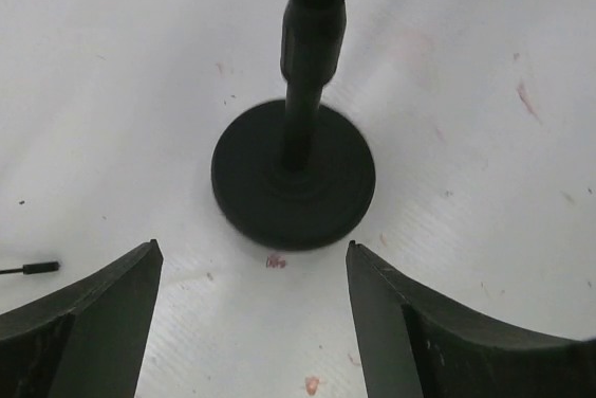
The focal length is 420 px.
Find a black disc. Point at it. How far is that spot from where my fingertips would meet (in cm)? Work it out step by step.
Where the fingertips would meet: at (253, 254), depth ≈ 14.9 cm
Black disc: at (304, 210), depth ≈ 29.9 cm
Forward = object depth - fingertip depth = 29.9 - 14.9 = 15.0 cm
Right of the fingertips ≈ 3.1 cm
Down from the fingertips ≈ -1.3 cm
Total distance = √(forward² + right² + down²) = √(15.0² + 3.1² + (-1.3)²) = 15.4 cm
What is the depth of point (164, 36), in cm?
31.9
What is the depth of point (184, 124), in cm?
31.2
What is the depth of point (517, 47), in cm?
32.5
